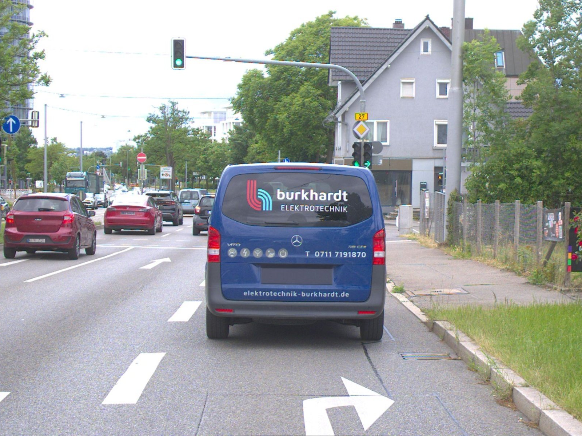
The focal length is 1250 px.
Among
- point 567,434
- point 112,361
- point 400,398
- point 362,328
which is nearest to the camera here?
point 567,434

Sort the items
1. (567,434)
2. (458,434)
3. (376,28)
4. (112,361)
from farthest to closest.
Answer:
(376,28) → (112,361) → (458,434) → (567,434)

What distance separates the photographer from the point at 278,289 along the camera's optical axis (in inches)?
471

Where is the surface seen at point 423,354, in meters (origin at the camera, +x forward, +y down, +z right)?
(12.28, 1.34, 1.31)

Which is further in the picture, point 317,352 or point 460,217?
point 460,217

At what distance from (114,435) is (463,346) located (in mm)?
5197

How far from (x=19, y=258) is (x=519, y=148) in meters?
13.4

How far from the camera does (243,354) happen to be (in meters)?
12.1

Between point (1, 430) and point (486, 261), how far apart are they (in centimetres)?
1928

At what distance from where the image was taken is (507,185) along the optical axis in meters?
32.2

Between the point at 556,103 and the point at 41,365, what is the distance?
23462 millimetres

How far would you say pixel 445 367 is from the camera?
11315mm

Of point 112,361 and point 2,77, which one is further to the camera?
point 2,77

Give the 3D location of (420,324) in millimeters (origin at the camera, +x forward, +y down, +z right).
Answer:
(15207, 1293, 1584)

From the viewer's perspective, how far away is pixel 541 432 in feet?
26.8

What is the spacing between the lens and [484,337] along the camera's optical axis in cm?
1222

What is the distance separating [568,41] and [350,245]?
2070cm

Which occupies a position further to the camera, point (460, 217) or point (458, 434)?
point (460, 217)

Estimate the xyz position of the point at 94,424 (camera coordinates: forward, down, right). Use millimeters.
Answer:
(8312, 1370, -1309)

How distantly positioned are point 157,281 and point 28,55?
1514 centimetres

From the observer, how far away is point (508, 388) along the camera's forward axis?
9314mm

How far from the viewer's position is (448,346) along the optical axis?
12.9 meters

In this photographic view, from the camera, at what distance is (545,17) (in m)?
31.7
